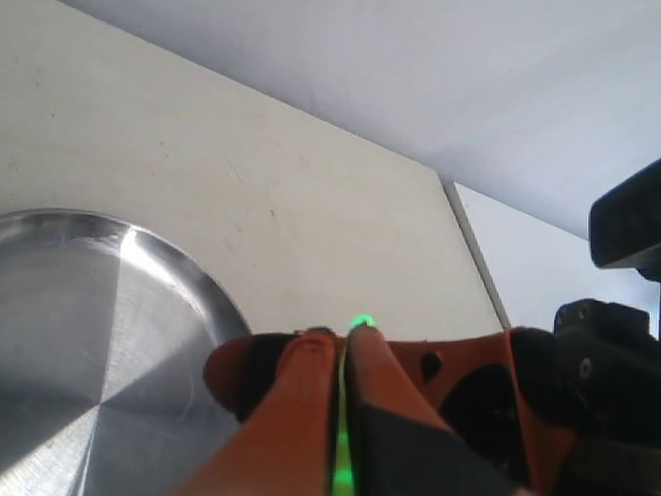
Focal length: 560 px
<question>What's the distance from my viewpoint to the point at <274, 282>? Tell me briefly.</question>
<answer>I'd estimate 48.7 centimetres.</answer>
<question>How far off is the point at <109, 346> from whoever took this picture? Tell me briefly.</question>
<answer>Around 35.3 centimetres.</answer>
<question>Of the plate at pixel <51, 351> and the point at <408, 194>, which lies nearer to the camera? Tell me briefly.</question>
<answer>The plate at pixel <51, 351>, it seems.</answer>
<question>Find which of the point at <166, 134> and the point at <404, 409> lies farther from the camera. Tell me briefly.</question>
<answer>the point at <166, 134></answer>
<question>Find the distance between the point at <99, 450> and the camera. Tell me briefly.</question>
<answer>I'd estimate 31.9 centimetres.</answer>
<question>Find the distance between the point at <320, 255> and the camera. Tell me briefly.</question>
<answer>Looks like 54.9 centimetres.</answer>
